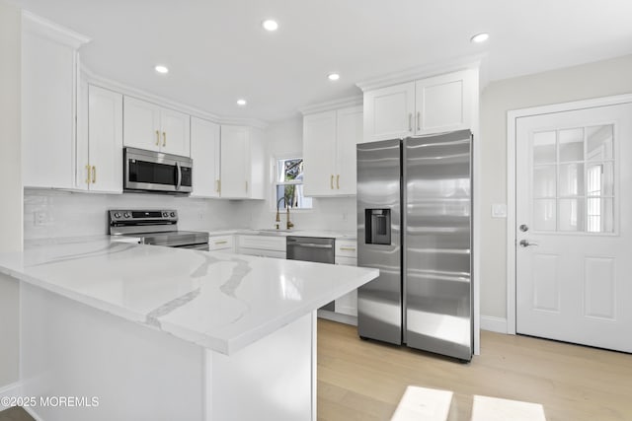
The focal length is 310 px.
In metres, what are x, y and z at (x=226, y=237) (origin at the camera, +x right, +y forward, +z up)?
(-1.14, 3.94, -0.34)

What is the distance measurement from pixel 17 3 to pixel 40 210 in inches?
66.7

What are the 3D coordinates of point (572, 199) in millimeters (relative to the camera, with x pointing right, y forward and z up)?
(2272, 2746, 96)

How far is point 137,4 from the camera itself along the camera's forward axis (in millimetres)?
1870

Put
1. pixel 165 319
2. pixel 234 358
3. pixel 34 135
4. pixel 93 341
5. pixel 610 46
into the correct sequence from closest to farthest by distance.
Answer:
pixel 165 319 → pixel 234 358 → pixel 93 341 → pixel 34 135 → pixel 610 46

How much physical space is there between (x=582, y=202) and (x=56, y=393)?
3.89 meters

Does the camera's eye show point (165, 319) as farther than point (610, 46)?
No

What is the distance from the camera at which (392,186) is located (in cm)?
268

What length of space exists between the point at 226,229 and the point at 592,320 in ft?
13.7

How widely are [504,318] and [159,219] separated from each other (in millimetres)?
3870

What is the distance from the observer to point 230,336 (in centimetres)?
60

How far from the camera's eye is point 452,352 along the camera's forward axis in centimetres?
242

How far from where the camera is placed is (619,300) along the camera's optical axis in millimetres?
2557

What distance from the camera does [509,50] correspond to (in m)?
2.44

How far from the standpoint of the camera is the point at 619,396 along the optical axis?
1.93 m

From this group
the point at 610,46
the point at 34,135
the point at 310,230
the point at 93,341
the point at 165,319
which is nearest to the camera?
the point at 165,319

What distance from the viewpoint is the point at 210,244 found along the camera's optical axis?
3.71 m

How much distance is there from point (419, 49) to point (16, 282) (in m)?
3.12

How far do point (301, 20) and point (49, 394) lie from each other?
2532 mm

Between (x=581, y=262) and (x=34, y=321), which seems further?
(x=581, y=262)

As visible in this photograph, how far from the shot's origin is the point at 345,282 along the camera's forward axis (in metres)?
1.04

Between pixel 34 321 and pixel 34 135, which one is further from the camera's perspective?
pixel 34 135

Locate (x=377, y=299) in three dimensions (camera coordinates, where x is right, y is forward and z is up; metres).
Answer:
(0.55, 2.78, -0.80)
